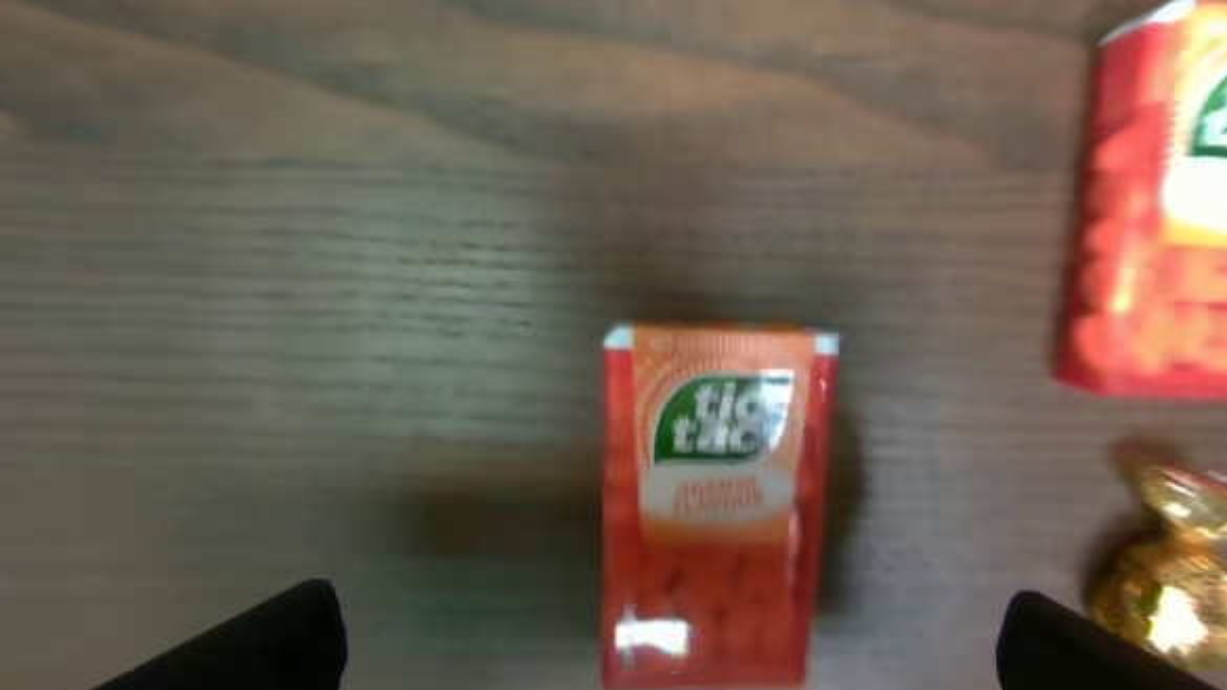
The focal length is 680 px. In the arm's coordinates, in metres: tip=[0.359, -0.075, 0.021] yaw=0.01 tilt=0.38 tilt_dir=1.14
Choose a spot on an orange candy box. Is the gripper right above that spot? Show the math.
Orange candy box: pixel (714, 504)
Spot straight below the gripper: (649, 592)
Gap right in the picture ≈ 0.010 m
Gap up in the picture ≈ 0.015 m
Picture right, in the arm's axes = (cos(yaw), sin(yaw)) = (cos(0.01), sin(0.01)) = (1.000, 0.010)
Picture up, in the arm's axes = (-sin(yaw), cos(yaw)) = (-0.010, 1.000)
Move = gap right × picture right + gap up × picture up = 0.010 × (1.000, 0.010) + 0.015 × (-0.010, 1.000) = (0.010, 0.015) m
Goal = tip + move = (0.359, -0.075) + (0.010, 0.015) = (0.369, -0.060) m
Length of the move = √(0.010² + 0.015²) = 0.018 m
Lined up (within 0.02 m)? 0.018 < 0.02, so yes
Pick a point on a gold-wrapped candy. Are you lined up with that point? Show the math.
Gold-wrapped candy: pixel (1186, 567)
Spot straight below the gripper: (649, 592)
Gap right in the picture ≈ 0.101 m
Gap up in the picture ≈ -0.002 m
Picture right, in the arm's axes = (cos(yaw), sin(yaw)) = (cos(0.01), sin(0.01)) = (1.000, 0.010)
Picture up, in the arm's axes = (-sin(yaw), cos(yaw)) = (-0.010, 1.000)
Move = gap right × picture right + gap up × picture up = 0.101 × (1.000, 0.010) + (-0.002) × (-0.010, 1.000) = (0.101, -0.001) m
Goal = tip + move = (0.359, -0.075) + (0.101, -0.001) = (0.460, -0.076) m
Length of the move = √(0.101² + (-0.001)²) = 0.101 m
Lined up (within 0.02 m)? 0.101 ≥ 0.02, so no
